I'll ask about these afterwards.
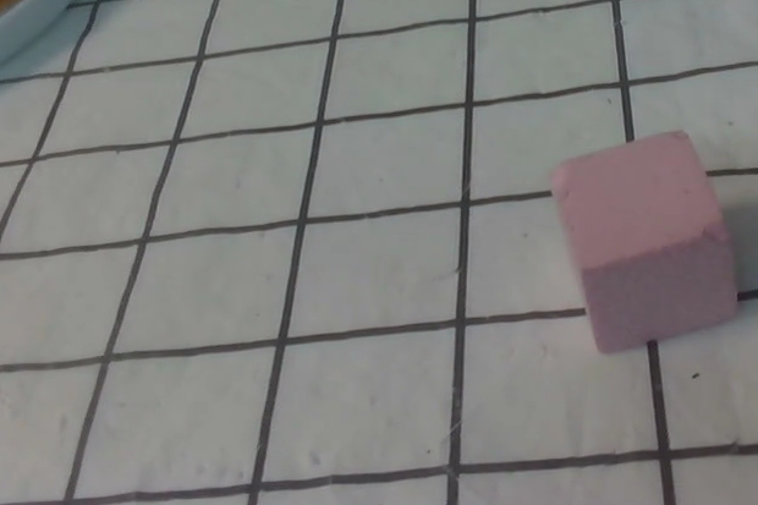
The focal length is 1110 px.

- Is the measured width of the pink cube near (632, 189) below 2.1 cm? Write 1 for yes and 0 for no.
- 0
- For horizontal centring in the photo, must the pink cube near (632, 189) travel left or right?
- left
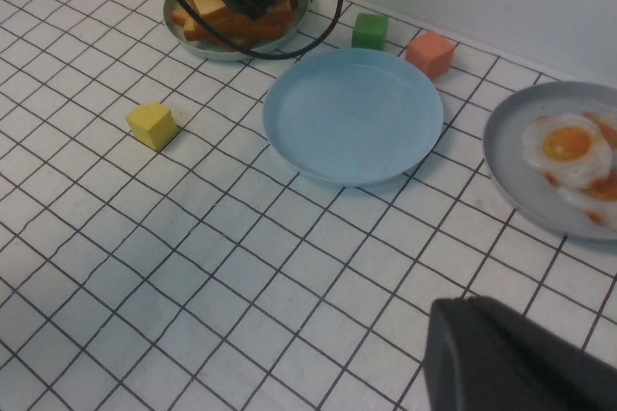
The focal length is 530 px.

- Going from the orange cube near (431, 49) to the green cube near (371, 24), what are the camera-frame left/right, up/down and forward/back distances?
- 5.7 cm to the left, then 3.9 cm up, then 3.3 cm forward
